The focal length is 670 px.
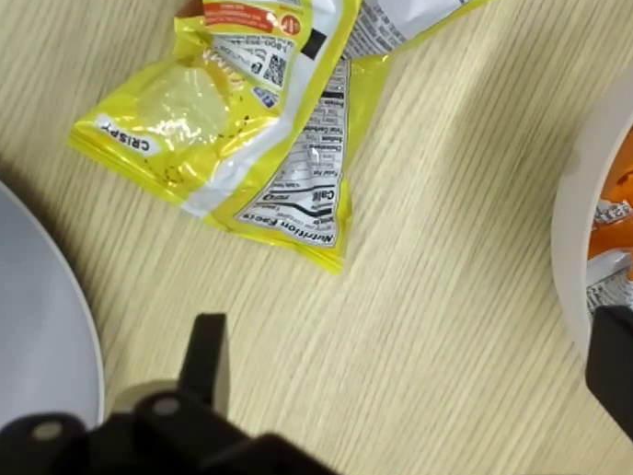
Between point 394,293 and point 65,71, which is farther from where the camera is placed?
point 394,293

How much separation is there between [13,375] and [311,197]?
0.170 meters

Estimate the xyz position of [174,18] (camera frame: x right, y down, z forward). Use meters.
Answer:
(-0.057, -0.087, 0.269)

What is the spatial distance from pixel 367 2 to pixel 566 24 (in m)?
0.120

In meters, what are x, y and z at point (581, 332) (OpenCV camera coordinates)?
(0.096, 0.035, 0.250)

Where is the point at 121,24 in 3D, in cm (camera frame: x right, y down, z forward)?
(-8.3, -9.1, 28.9)

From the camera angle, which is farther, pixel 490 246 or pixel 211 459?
pixel 490 246

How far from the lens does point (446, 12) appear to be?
0.253m

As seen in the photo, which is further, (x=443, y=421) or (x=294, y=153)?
(x=443, y=421)

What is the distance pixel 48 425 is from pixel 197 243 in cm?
21.4

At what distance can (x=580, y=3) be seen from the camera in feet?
1.024

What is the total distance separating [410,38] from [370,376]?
0.551 ft

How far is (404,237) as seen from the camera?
329mm

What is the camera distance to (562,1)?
31.1cm

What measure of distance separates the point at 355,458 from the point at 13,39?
261 mm

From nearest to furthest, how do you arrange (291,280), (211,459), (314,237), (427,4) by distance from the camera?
(211,459) → (427,4) → (314,237) → (291,280)

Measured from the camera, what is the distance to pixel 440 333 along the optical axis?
1.125ft

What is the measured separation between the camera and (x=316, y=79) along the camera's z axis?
24.7 centimetres

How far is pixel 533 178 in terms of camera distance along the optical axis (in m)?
0.328

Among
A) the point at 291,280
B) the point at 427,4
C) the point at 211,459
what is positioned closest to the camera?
the point at 211,459

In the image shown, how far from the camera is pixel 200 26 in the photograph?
0.859 feet

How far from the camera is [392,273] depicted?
1.090ft

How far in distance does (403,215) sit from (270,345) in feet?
0.300
